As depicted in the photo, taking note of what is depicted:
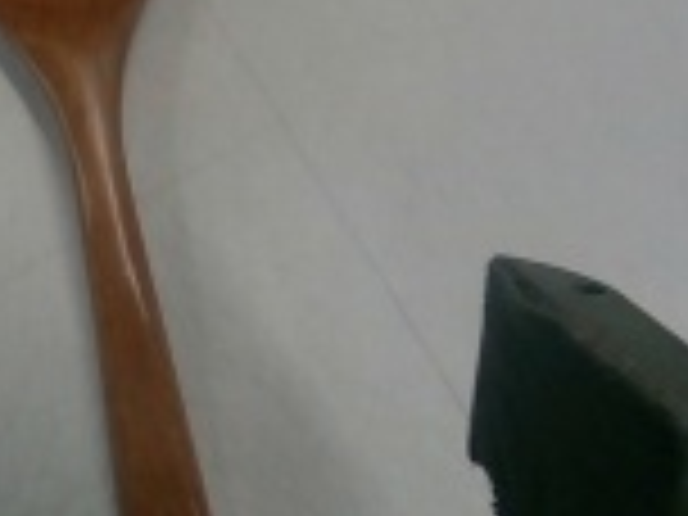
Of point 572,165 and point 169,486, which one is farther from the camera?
point 572,165

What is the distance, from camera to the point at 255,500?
0.159 metres

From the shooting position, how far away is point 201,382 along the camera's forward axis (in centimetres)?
15.9

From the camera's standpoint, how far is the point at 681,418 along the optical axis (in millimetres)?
77

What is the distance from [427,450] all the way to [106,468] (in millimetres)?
52

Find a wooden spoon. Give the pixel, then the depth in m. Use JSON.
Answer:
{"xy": [92, 160], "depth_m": 0.155}

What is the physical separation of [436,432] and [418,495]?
1.1 centimetres

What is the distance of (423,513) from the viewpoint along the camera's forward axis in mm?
164

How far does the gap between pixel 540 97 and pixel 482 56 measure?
12mm

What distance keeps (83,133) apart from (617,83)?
90mm

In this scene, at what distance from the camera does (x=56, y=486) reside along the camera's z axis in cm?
15.3

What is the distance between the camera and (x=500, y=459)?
0.100 metres

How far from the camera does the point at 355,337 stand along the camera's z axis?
0.165 m

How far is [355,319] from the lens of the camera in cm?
16.6

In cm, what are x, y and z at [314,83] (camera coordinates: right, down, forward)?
(-0.6, -2.9, 16.9)

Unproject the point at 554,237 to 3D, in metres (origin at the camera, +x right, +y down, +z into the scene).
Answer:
(0.034, -0.003, 0.174)

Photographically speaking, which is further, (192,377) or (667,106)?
(667,106)
